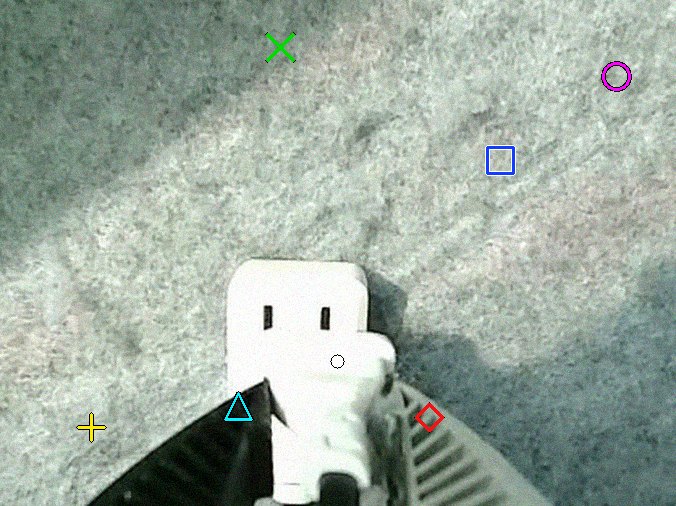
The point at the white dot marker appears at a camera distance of 136 millimeters.
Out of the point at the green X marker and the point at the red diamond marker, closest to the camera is the point at the red diamond marker.
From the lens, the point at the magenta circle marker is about 169 millimeters away.
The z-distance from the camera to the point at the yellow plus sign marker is 176 millimeters.
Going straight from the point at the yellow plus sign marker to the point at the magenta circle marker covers 148 millimeters.
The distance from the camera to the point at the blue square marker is 170 millimeters.
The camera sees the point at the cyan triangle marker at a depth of 123 millimeters.
